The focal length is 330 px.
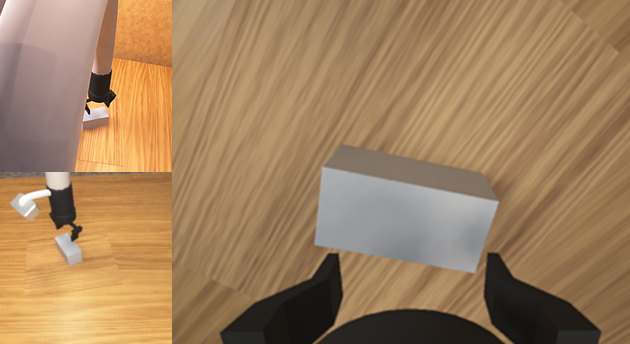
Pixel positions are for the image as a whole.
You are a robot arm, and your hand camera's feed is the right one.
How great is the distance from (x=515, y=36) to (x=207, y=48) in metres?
0.173

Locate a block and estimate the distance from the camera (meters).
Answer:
(403, 209), 0.171 meters

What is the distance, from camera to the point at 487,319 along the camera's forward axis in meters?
0.253

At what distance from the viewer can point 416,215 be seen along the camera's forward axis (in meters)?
0.172

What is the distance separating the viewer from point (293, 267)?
0.797ft

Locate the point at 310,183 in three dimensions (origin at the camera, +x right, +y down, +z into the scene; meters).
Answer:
(-0.059, 0.008, 0.222)

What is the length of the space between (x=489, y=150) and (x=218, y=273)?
0.704ft

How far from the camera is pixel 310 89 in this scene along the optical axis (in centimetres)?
20.4

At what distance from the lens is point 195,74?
0.675 feet

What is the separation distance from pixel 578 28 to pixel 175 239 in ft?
0.959

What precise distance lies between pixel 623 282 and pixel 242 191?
0.935ft

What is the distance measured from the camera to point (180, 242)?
0.788ft

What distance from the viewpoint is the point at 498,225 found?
8.88 inches

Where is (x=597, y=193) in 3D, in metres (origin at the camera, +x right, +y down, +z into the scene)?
(0.134, 0.015, 0.216)

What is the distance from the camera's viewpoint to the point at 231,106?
0.685 feet
